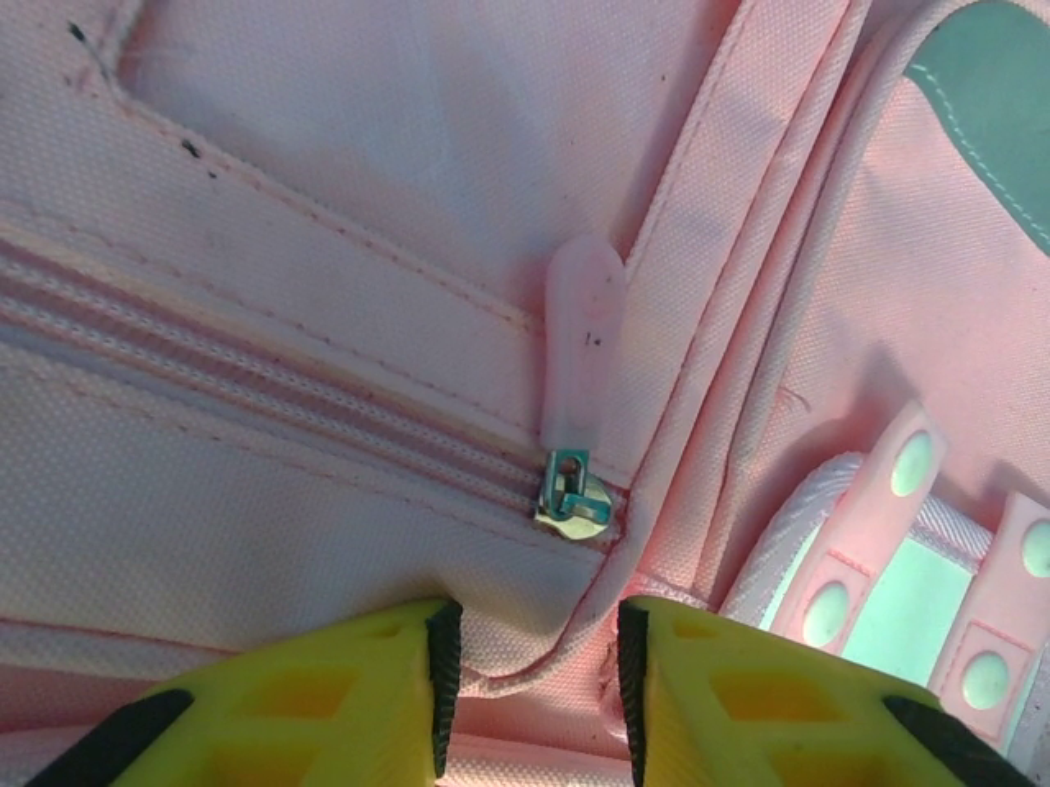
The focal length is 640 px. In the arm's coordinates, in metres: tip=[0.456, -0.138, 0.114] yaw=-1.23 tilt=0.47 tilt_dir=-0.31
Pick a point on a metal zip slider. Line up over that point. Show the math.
Metal zip slider: pixel (573, 497)
Going straight down, the gripper lands at: (524, 612)
Offset right in the picture ≈ 0.008 m
Offset up in the picture ≈ 0.017 m
Picture right, in the arm's axes = (cos(yaw), sin(yaw)) = (cos(-1.23), sin(-1.23)) = (0.334, -0.942)
Picture up, in the arm's axes = (-sin(yaw), cos(yaw)) = (0.942, 0.334)
Move = offset right × picture right + offset up × picture up = 0.008 × (0.334, -0.942) + 0.017 × (0.942, 0.334) = (0.019, -0.002) m
Goal = tip + move = (0.456, -0.138) + (0.019, -0.002) = (0.475, -0.140) m
Length of the move = √(0.019² + (-0.002)²) = 0.019 m
Lined up to begin with (within 0.02 m)? 0.019 < 0.02, so yes
